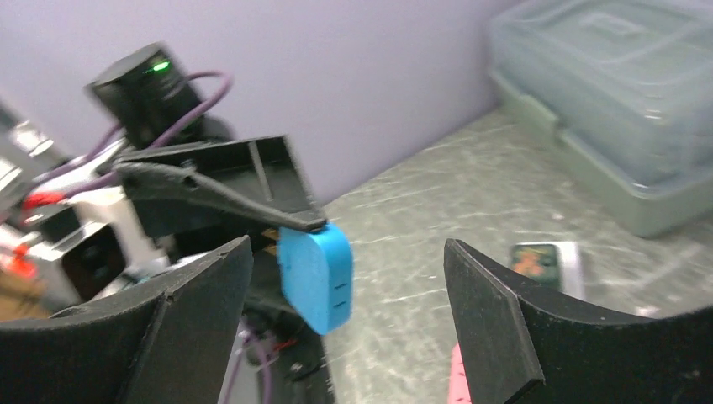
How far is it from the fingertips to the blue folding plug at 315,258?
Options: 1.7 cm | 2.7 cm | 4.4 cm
4.4 cm
